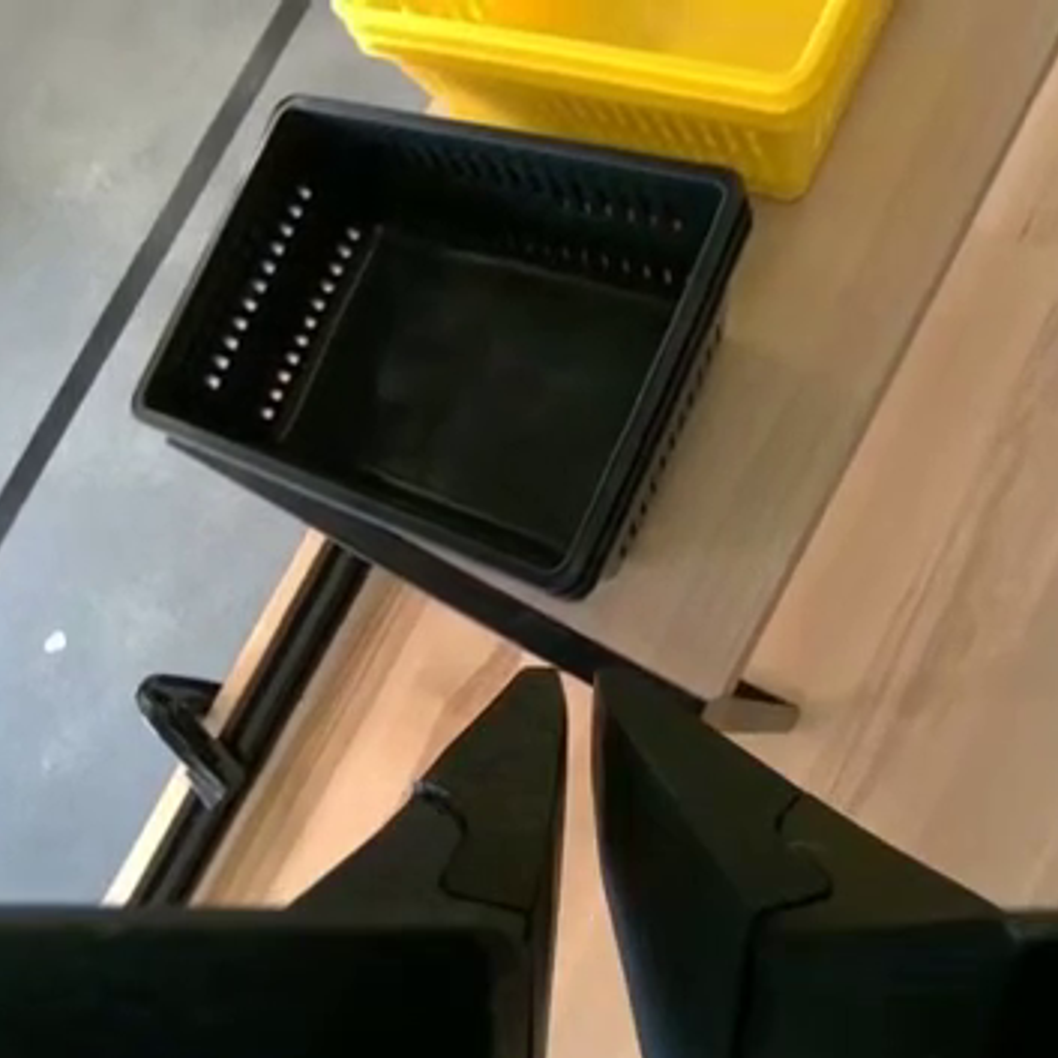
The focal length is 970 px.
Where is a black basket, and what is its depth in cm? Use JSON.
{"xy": [442, 340], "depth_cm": 34.5}
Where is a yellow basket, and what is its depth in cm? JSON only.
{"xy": [699, 79], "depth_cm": 26.2}
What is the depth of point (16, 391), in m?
1.90
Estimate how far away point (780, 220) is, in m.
0.30
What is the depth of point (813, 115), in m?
0.26
